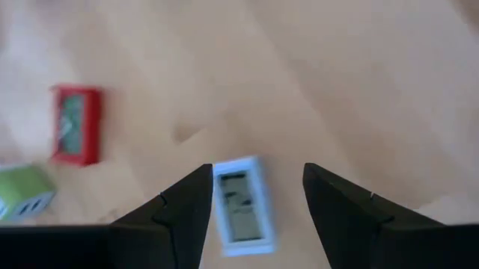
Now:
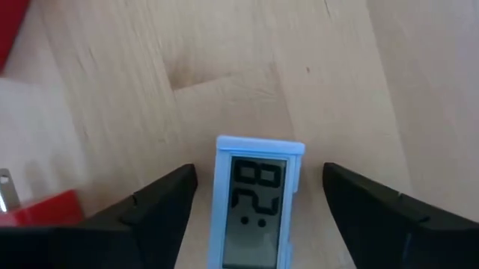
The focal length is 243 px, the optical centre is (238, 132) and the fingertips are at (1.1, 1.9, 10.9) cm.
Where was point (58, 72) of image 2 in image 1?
[123, 152]
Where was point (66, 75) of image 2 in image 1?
[127, 152]
